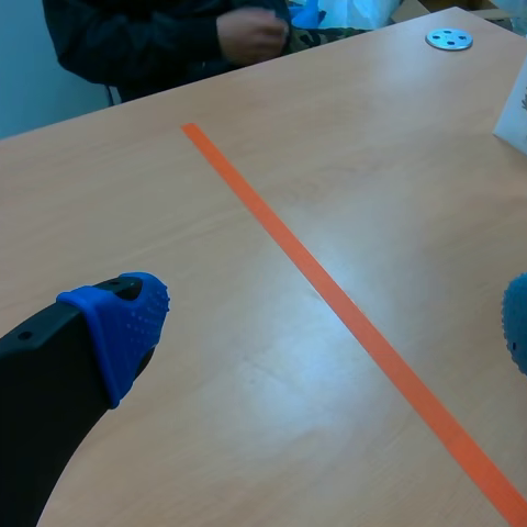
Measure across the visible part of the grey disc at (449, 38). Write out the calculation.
Physical span ~ 6.9 cm
Opposite edges: (426, 38), (471, 38)
Span in the image = 471 - 426 = 45 px
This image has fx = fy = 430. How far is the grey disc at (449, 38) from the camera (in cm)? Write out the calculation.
Depth = focal length * physical span / span in the image = 430 * 6.9 / 45 = 65.9 cm
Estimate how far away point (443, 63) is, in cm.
61.4
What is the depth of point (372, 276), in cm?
39.2
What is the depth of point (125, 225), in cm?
43.0
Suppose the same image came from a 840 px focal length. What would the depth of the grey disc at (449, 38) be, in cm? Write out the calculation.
Depth = focal length * physical span / span in the image = 840 * 6.9 / 45 = 128.8 cm
